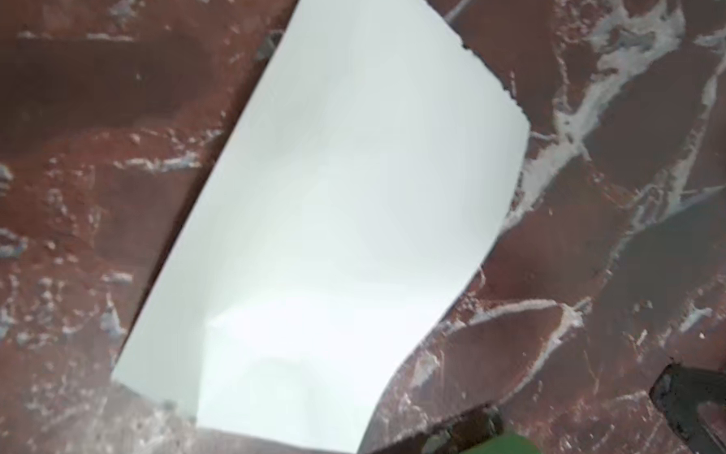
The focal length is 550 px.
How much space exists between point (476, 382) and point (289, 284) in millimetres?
93

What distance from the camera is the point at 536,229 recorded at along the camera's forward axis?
0.670 ft

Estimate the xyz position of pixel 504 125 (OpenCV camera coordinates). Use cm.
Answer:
(4.6, -3.1, 18.3)

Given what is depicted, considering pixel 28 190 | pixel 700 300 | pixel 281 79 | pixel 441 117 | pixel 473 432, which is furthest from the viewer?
pixel 700 300

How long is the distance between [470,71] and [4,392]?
0.492 feet

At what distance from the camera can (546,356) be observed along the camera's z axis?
0.23 m

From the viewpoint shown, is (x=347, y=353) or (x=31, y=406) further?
(x=347, y=353)

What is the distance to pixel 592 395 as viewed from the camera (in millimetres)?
252

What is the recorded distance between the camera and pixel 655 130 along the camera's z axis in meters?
0.23

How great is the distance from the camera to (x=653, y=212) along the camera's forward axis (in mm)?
238

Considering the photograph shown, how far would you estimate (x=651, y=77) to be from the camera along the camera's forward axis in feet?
0.71

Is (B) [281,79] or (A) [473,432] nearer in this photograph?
(B) [281,79]

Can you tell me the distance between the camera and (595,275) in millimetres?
229

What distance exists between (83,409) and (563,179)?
0.17 m

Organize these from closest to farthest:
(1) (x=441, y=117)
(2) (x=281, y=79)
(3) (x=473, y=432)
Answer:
(2) (x=281, y=79)
(1) (x=441, y=117)
(3) (x=473, y=432)

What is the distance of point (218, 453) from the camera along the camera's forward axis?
0.16 m

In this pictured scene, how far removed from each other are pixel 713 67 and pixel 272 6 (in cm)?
19.3

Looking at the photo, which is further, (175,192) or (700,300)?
(700,300)

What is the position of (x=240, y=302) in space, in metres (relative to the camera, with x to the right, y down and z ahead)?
(-0.034, 0.019, 0.146)

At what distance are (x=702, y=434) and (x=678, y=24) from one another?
0.14 meters

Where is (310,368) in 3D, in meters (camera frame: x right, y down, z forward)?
(-0.016, 0.040, 0.164)

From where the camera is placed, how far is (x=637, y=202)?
0.23 metres

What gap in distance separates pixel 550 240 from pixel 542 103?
49 mm
